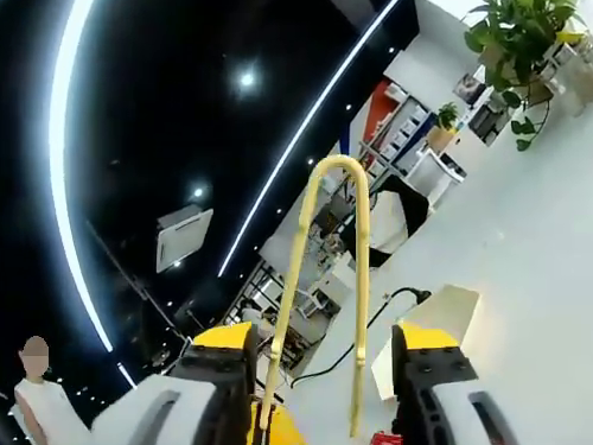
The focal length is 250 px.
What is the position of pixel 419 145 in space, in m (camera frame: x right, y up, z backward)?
(2.274, 1.447, -4.107)

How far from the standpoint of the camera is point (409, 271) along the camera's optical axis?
0.688m

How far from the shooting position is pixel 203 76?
2069 mm

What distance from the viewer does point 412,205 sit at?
1032 millimetres

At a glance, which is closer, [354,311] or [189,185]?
[354,311]

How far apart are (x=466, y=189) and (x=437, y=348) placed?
2.749 ft

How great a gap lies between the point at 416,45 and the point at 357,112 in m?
1.950

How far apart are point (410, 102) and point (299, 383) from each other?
4.825m

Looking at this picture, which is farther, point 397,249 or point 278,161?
point 278,161

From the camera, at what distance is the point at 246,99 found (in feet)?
9.041

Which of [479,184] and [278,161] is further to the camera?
[278,161]

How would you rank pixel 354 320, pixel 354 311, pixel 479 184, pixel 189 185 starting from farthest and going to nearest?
1. pixel 189 185
2. pixel 354 311
3. pixel 354 320
4. pixel 479 184

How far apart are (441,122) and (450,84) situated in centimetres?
212.5

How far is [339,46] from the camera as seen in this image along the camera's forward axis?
3049 millimetres

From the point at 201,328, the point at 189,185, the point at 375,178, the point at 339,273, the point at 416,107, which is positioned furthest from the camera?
the point at 375,178

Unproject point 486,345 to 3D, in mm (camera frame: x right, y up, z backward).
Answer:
(218, -151, -203)

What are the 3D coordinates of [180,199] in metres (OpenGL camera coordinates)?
(-1.597, 0.294, -3.168)

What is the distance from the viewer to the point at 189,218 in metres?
3.073

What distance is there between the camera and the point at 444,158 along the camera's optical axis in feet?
7.382

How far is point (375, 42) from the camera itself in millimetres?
3378

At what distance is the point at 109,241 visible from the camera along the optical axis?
8.033 feet

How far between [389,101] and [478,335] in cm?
497.3

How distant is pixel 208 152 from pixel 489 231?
3.138 metres
